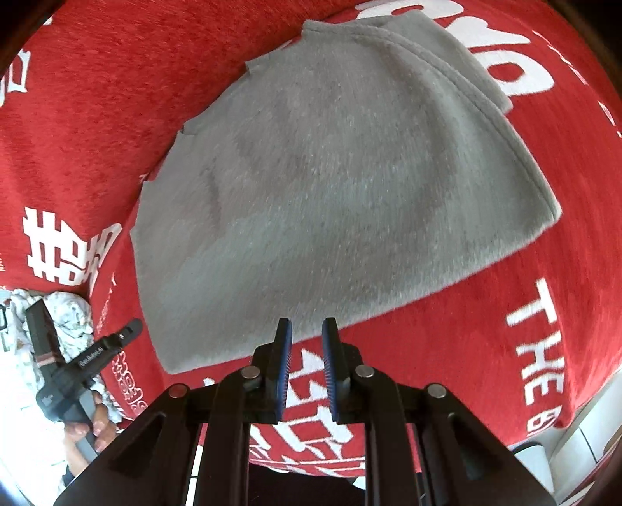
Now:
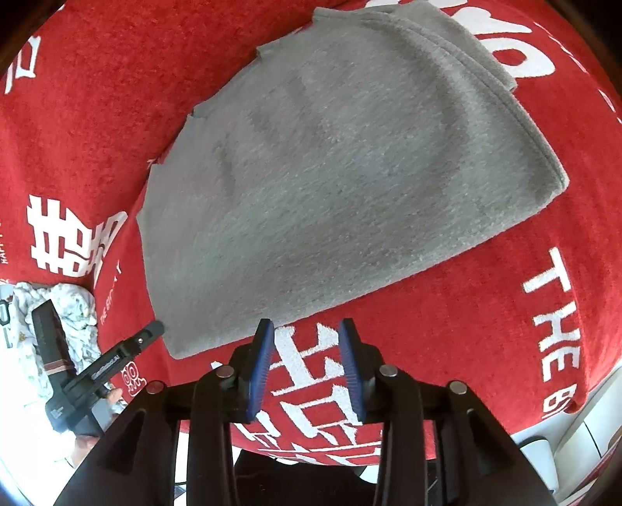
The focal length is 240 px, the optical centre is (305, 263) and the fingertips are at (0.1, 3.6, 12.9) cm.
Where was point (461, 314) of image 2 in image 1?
[442, 346]
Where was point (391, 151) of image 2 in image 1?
[375, 183]
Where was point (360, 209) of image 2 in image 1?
[342, 243]
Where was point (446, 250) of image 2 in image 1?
[426, 287]
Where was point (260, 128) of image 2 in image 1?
[246, 154]
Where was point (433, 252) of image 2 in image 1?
[413, 289]
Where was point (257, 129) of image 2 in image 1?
[243, 155]
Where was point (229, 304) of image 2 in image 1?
[219, 327]
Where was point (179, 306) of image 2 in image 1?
[171, 324]
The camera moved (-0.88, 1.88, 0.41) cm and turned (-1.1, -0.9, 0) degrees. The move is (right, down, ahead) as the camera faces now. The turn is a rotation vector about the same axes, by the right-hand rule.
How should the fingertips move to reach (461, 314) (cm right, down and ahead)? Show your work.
In image 1: (442, 346)
Lens distortion: too large to triangulate
Estimated depth: about 12.7 cm
Right of the camera: about 10.0 cm
Down from the camera: about 3.2 cm
Offset = (right, down, depth) - fingertips = (10.0, 3.2, 12.7) - (0.1, 3.6, 12.9) = (9.9, -0.4, -0.2) cm
If I closed now, would that point be between the fingertips? no
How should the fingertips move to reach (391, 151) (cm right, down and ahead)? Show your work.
In image 1: (375, 183)
Lens distortion: too large to triangulate
Estimated depth: about 13.5 cm
Right of the camera: about 5.5 cm
Down from the camera: about -7.2 cm
Offset = (right, down, depth) - fingertips = (5.5, -7.2, 13.5) - (0.1, 3.6, 12.9) = (5.4, -10.8, 0.6) cm
If I closed now, would that point be between the fingertips? no
